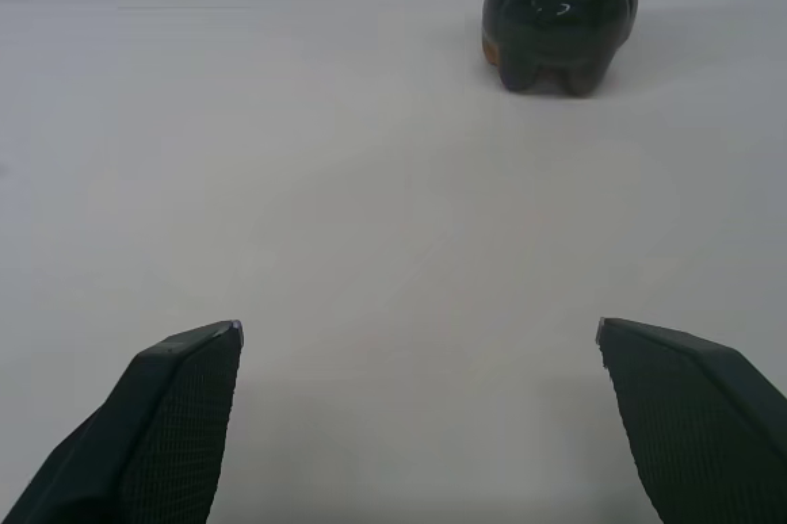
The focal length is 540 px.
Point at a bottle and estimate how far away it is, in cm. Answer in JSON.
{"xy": [560, 18], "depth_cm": 17.2}
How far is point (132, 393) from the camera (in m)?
0.07
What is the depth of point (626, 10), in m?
0.17
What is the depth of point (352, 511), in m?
0.11
